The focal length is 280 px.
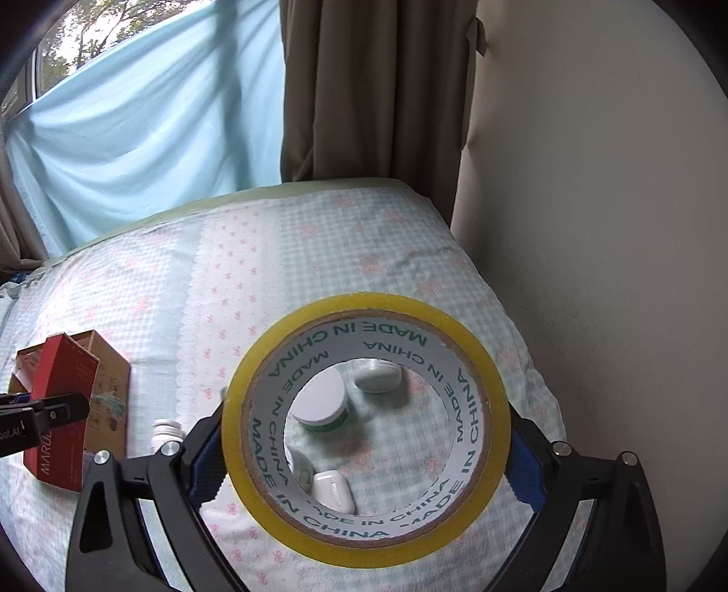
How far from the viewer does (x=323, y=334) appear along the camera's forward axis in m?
0.097

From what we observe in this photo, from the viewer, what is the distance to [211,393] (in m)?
0.314

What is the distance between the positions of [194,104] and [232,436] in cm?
93.2

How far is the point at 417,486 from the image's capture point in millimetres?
255

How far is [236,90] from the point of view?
558mm

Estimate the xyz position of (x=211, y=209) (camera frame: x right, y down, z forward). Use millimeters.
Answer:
(-361, -241, 556)

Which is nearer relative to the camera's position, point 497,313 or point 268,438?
point 268,438

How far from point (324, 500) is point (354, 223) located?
462 millimetres

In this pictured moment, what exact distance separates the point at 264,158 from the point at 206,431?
2.993ft

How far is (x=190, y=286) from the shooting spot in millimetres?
421

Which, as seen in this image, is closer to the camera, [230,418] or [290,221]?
[230,418]

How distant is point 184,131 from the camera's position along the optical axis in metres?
0.593

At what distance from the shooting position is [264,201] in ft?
1.852

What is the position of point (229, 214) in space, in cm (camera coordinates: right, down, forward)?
(-30.1, -21.6, 54.1)

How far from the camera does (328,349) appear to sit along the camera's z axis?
10.2 cm

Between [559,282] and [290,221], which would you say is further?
[290,221]

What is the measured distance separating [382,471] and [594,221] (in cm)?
48.8

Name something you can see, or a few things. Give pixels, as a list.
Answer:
- yellow tape ring (364, 431)
